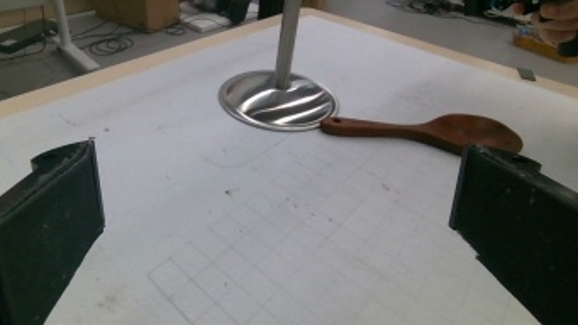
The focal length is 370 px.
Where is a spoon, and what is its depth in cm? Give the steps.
Pixel: (429, 132)
Opposite edges: (329, 134), (517, 134)
Apparent size = 517 - 329 = 188 px
Physical size: about 21.4 cm
Distance = focal length * physical size / apparent size = 370 * 21.4 / 188 = 42.1 cm
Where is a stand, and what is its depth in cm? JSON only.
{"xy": [278, 100], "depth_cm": 45.1}
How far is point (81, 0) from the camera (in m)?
2.497
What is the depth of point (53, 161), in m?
0.076
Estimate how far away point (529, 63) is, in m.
2.277
